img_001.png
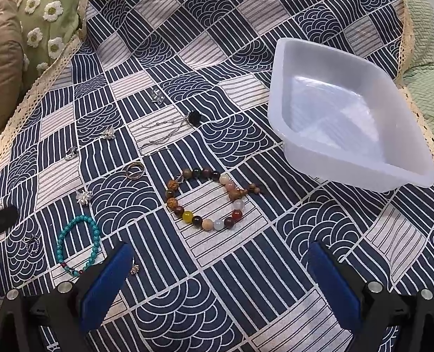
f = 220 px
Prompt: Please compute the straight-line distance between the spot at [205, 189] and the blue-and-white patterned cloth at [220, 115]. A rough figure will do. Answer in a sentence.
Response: The distance is about 5in.

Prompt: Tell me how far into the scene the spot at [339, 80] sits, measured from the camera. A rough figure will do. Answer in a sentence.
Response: The depth is 13in.

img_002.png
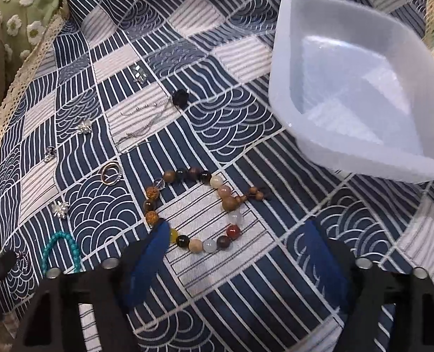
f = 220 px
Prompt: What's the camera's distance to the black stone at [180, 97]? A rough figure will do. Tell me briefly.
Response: Estimated at 8in.

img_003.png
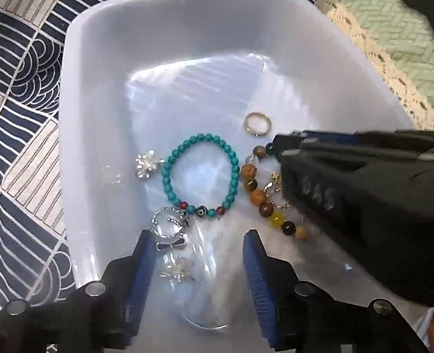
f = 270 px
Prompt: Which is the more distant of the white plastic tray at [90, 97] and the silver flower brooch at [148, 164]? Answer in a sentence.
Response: The farther one is the silver flower brooch.

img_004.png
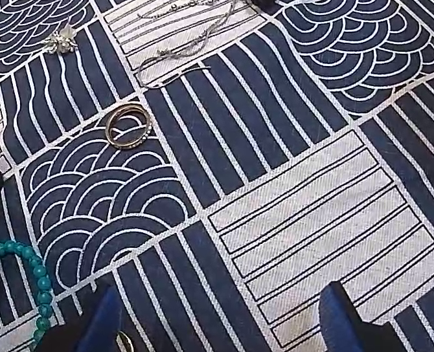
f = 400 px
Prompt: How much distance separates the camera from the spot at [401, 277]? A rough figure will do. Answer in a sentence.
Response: The depth is 5in.

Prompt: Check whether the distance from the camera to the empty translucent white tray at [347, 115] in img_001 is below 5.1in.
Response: no

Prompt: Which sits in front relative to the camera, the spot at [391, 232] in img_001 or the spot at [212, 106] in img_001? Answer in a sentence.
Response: The spot at [391, 232] in img_001 is closer.

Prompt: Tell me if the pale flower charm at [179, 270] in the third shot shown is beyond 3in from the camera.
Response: yes

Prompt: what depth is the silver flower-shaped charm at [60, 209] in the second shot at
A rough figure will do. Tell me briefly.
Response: About 7in from the camera.

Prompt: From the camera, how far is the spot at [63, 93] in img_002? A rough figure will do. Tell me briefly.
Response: Estimated at 10in.

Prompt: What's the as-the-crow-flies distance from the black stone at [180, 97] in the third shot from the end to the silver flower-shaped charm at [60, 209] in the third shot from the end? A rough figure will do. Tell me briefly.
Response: Estimated: 6in.

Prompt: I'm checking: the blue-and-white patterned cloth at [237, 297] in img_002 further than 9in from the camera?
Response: no

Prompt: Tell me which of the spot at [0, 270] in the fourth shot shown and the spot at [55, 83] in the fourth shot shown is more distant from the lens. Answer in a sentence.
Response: The spot at [55, 83] in the fourth shot shown is deeper.

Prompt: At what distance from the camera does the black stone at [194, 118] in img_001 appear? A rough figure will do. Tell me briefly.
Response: Approximately 10in.

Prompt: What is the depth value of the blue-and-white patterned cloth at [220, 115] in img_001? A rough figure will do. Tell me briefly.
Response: Around 11in.

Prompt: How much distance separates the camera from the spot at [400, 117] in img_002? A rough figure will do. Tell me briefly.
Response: Approximately 7in.

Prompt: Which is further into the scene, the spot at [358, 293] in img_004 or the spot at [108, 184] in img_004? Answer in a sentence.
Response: The spot at [108, 184] in img_004 is deeper.

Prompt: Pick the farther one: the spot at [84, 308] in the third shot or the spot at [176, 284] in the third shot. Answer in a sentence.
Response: It's the spot at [176, 284] in the third shot.

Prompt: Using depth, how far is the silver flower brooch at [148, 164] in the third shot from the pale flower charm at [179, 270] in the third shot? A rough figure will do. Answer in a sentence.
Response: My estimate is 3in.

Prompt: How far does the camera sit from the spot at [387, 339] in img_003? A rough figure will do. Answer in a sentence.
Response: I'd estimate 2in.

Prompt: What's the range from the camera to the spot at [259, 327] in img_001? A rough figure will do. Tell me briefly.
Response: Looks like 6in.

